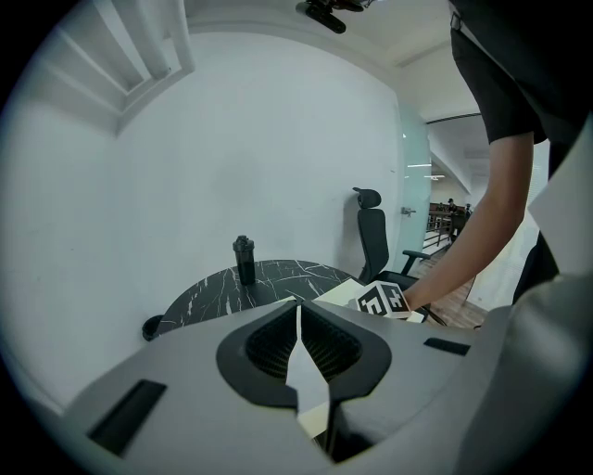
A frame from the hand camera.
What's the 3D distance the bottle at pixel <245, 260> to the spot at pixel <186, 277>, in meters?

About 0.608 m

In this picture, how far from the camera is the spot at pixel <220, 294>, in meters?

About 0.532 m

Between the bottle at pixel <245, 260> and the spot at pixel <186, 277>, which is at greater depth?

The spot at pixel <186, 277>

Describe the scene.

A fisheye view looks past a grey and black gripper toward a dark round table in a white-walled room. A dark bottle-like object stands on the table, and a person's arm reaches in from the right to a block with black and white markings. Behind them are a black chair with a headrest and a glass door opening onto another area.

Is the spot at pixel <348, 181> at a shallower depth than the spot at pixel <348, 269>?

Yes

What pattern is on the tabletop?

White marble-like veins on black

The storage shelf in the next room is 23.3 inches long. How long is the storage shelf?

The storage shelf is 23.3 inches long.

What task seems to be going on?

A person seems to be placing or holding a marked block on the table in front of the gripper.

